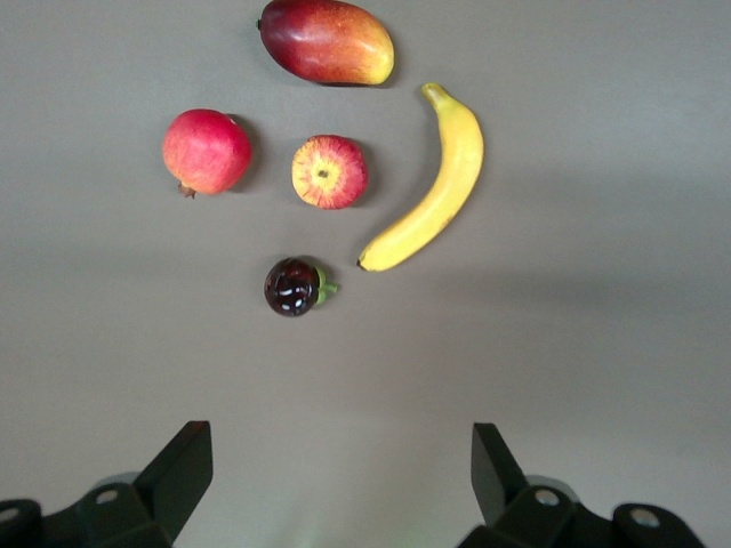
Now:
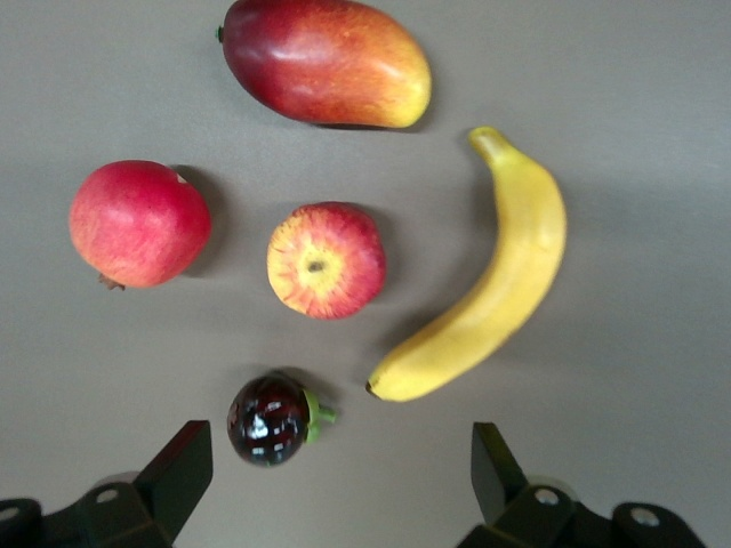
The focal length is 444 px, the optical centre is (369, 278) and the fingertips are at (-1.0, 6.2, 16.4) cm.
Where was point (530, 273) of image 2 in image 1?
[461, 177]
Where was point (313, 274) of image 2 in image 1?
[321, 178]
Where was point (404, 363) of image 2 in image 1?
[382, 243]
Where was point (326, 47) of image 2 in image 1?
[326, 33]
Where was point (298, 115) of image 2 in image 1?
[309, 77]
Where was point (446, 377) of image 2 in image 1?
[409, 251]
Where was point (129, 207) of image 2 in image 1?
[205, 136]
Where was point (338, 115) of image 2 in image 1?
[335, 76]
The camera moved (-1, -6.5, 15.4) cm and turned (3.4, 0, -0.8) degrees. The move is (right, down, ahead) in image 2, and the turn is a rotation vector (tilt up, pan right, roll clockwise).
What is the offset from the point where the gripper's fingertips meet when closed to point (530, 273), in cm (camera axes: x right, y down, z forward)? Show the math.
In image 1: (461, 177)
Lens distortion: small
Corrected for the turn = (461, 177) rotated by (-3.4, 0, 0.8) degrees = (461, 206)
Parallax in x = 461 - 530 = -69 px
Pixels from centre = 461 - 369 = 92 px
Depth = (focal length * move right - pixels from centre * move ahead) / parallax = (444 * (-1) - 92 * 15.4) / (-69) = (-444 - 1416.8) / (-69) = -1860.8 / (-69) = 27.0 cm
Right of the camera = (x - centre x) * depth / focal length = (530 - 369) * 27.0 / 444 = 9.8 cm
Down from the camera = (y - centre y) * depth / focal length = (273 - 278) * 27.0 / 444 = -0.3 cm
From the fingertips = (right, down, depth) - fingertips = (9.8, -0.3, 27.0) - (-1.0, 6.2, 16.4) = (10.8, -6.5, 10.6) cm
Between the fingers? no
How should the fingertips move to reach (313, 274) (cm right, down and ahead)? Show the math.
In image 1: (321, 178)
Lens distortion: small
Corrected for the turn = (321, 178) rotated by (-3.4, 0, 0.8) degrees = (323, 205)
Parallax in y = 205 - 274 = -69 px
Pixels from centre = 205 - 278 = -73 px
Depth = (focal length * move down - pixels from centre * move ahead) / parallax = (444 * (-6.5) - (-73) * 15.4) / (-69) = (-2886 - (-1124.2)) / (-69) = -1761.8 / (-69) = 25.5 cm
Right of the camera = (x - centre x) * depth / focal length = (313 - 369) * 25.5 / 444 = -3.2 cm
Down from the camera = (y - centre y) * depth / focal length = (274 - 278) * 25.5 / 444 = -0.2 cm
From the fingertips = (right, down, depth) - fingertips = (-3.2, -0.2, 25.5) - (-1.0, 6.2, 16.4) = (-2.2, -6.4, 9.1) cm
Between the fingers? no
